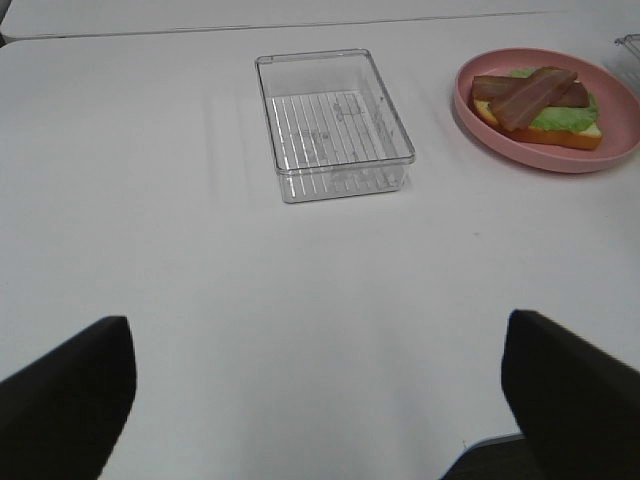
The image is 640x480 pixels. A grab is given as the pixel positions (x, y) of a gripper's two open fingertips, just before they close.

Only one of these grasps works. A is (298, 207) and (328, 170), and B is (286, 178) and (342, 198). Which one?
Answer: A

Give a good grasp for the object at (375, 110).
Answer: [[369, 141], [422, 153]]

